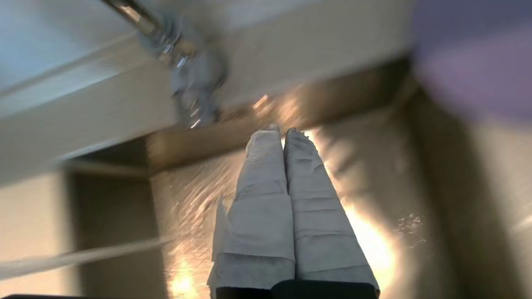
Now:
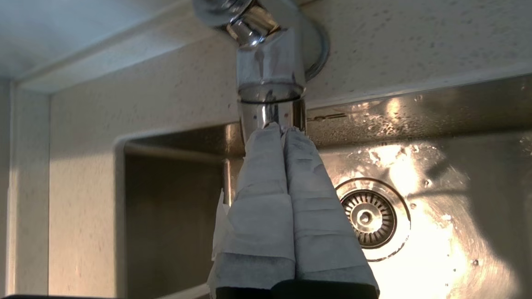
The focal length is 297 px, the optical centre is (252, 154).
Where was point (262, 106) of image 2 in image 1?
[190, 104]
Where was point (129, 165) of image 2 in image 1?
[69, 184]
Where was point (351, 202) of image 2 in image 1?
hidden
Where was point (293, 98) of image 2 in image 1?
[210, 97]
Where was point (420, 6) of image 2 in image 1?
[279, 39]
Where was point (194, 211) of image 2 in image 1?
[132, 224]
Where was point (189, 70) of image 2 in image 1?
[125, 92]
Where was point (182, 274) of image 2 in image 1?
[128, 283]
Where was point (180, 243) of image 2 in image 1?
[123, 254]
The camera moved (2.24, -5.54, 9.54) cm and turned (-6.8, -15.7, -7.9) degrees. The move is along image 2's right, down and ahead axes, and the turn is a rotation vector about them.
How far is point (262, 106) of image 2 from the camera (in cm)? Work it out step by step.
Same point in image 1: (190, 104)
Lens distortion: small
Corrected for the turn = (190, 104) rotated by (6.8, 15.7, 7.9) degrees = (282, 65)
Disparity in y = 65 − 106 = -41 px
Pixels from centre = 65 − 154 = -89 px
Depth = (focal length × move down − pixels from centre × move ahead) ÷ disparity = (297 × (-5.54) − (-89) × 9.54) ÷ (-41) = (-1645.38 − (-849.06)) ÷ (-41) = -796.32 ÷ (-41) = 19.4 cm
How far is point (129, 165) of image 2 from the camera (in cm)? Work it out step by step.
Same point in image 1: (69, 184)
Lens distortion: small
Corrected for the turn = (69, 184) rotated by (6.8, 15.7, 7.9) degrees = (167, 130)
Disparity in x = 167 − 129 = 38 px
Pixels from centre = 167 − 252 = -85 px
Depth = (focal length × move right − pixels from centre × move ahead) ÷ disparity = (297 × 2.24 − (-85) × 9.54) ÷ 38 = (665.28 − (-810.9)) ÷ 38 = 1476.18 ÷ 38 = 38.8 cm
